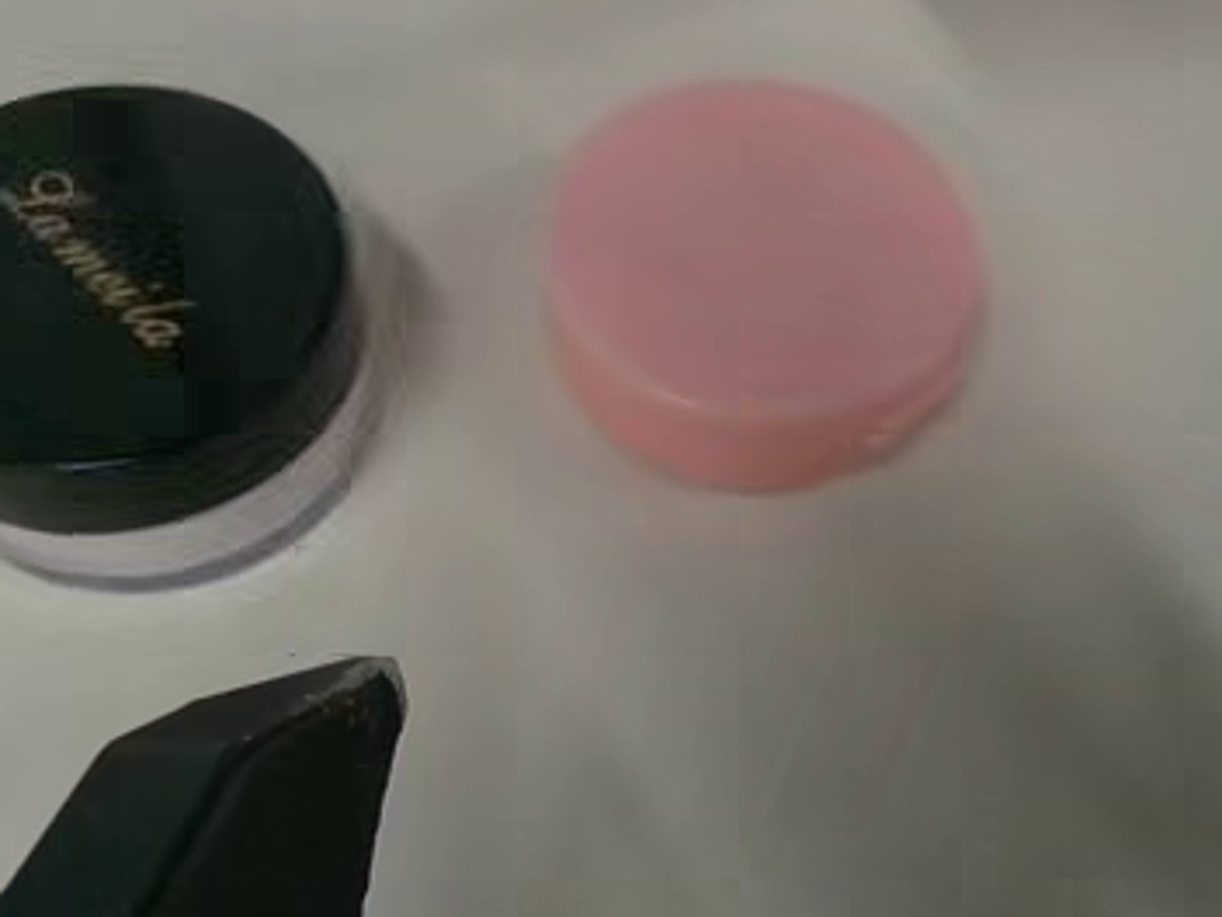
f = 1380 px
Looking at a transparency of this image from its reverse side, is the compact to the left or right?
Answer:
right
In a horizontally flipped copy of this photo, which side of the compact would the sponge be on: right or left?
Answer:
left
